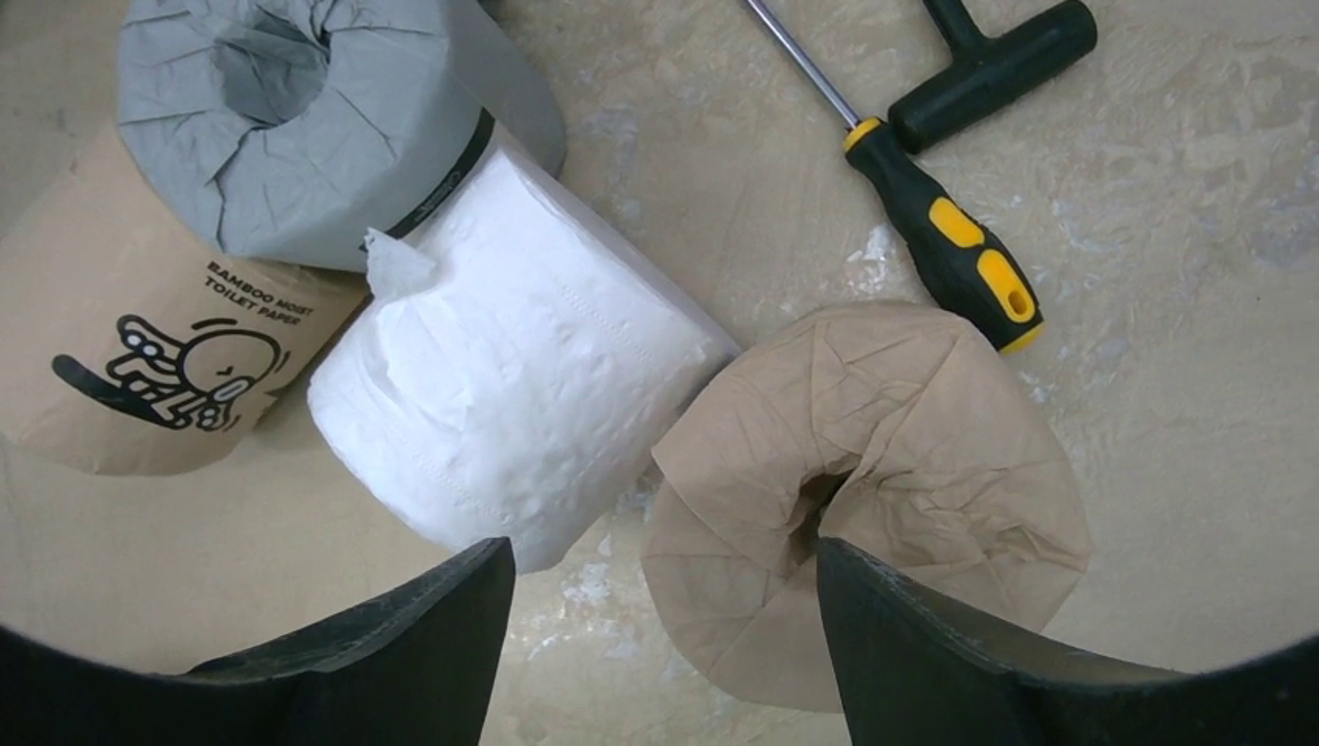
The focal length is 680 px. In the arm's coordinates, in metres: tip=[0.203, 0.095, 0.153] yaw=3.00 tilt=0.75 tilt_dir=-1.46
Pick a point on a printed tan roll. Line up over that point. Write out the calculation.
Printed tan roll: pixel (162, 334)
Spot straight below the gripper: (689, 517)
Offset right in the image ~ -0.195 m
Offset up in the image ~ 0.053 m
Image right, in the arm's axes = (cos(yaw), sin(yaw)) = (cos(3.00), sin(3.00)) = (-0.990, 0.141)
Image up, in the arm's axes = (-sin(yaw), cos(yaw)) = (-0.141, -0.990)
Move = offset right * image right + offset up * image up = -0.195 * (-0.990, 0.141) + 0.053 * (-0.141, -0.990) = (0.186, -0.080) m
Target = tip + move = (0.203, 0.095) + (0.186, -0.080) = (0.389, 0.015) m
Distance to move = sqrt(0.186**2 + (-0.080)**2) = 0.202 m
Lined up before moving (within 0.02 m)? 0.202 >= 0.02, so no
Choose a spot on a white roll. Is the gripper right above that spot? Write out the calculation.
White roll: pixel (529, 353)
Spot straight below the gripper: (689, 517)
Offset right in the image ~ -0.047 m
Offset up in the image ~ 0.044 m
Image right, in the arm's axes = (cos(yaw), sin(yaw)) = (cos(3.00), sin(3.00)) = (-0.990, 0.141)
Image up, in the arm's axes = (-sin(yaw), cos(yaw)) = (-0.141, -0.990)
Move = offset right * image right + offset up * image up = -0.047 * (-0.990, 0.141) + 0.044 * (-0.141, -0.990) = (0.040, -0.050) m
Target = tip + move = (0.203, 0.095) + (0.040, -0.050) = (0.243, 0.045) m
Distance to move = sqrt(0.040**2 + (-0.050)**2) = 0.064 m
Lined up (within 0.02 m)? 0.064 >= 0.02, so no
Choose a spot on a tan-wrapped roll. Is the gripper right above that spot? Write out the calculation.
Tan-wrapped roll: pixel (876, 404)
Spot straight below the gripper: (689, 517)
Offset right in the image ~ 0.046 m
Offset up in the image ~ 0.030 m
Image right, in the arm's axes = (cos(yaw), sin(yaw)) = (cos(3.00), sin(3.00)) = (-0.990, 0.141)
Image up, in the arm's axes = (-sin(yaw), cos(yaw)) = (-0.141, -0.990)
Move = offset right * image right + offset up * image up = 0.046 * (-0.990, 0.141) + 0.030 * (-0.141, -0.990) = (-0.050, -0.023) m
Target = tip + move = (0.203, 0.095) + (-0.050, -0.023) = (0.153, 0.072) m
Distance to move = sqrt((-0.050)**2 + (-0.023)**2) = 0.055 m
Lined up (within 0.02 m)? 0.055 >= 0.02, so no
